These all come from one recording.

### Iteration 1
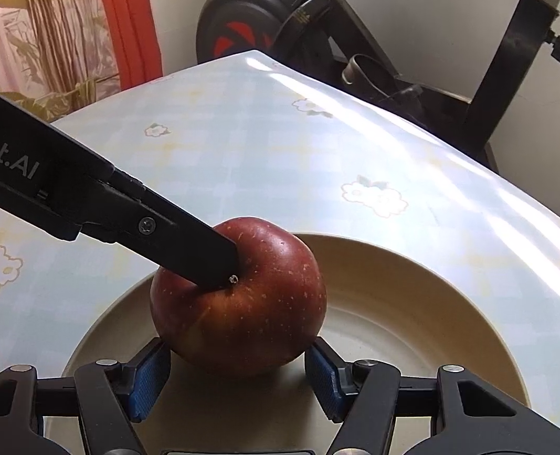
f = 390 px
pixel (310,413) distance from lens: 6.0 inches
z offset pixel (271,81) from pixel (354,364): 12.4 inches
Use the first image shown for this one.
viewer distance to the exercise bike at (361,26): 27.0 inches

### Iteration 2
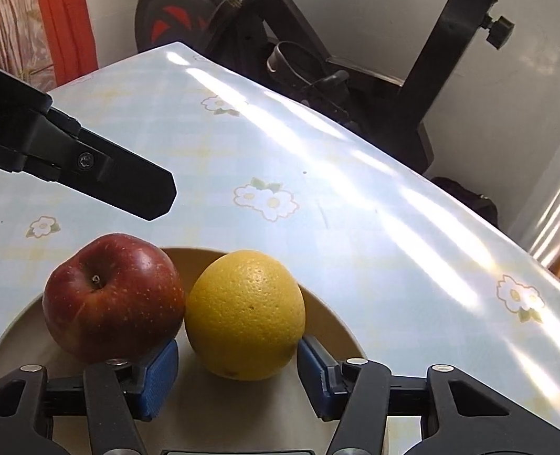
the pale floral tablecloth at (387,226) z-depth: 10.9 inches
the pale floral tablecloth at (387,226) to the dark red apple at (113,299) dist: 7.7 inches
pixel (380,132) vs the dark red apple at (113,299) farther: Pixel (380,132)

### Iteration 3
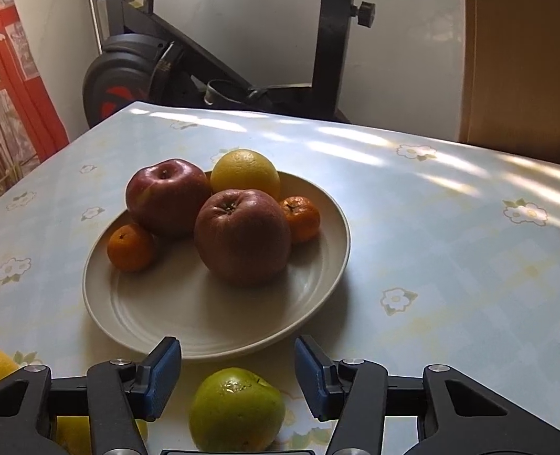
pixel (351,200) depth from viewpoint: 13.5 inches
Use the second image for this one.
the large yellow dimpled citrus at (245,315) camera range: 5.4 inches
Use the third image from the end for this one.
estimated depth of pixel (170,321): 4.6 inches
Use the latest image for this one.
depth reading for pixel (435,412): 2.7 inches
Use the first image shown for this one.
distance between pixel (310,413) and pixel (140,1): 30.2 inches
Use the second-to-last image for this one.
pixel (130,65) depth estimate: 16.8 inches
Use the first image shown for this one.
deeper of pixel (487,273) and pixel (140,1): Pixel (140,1)
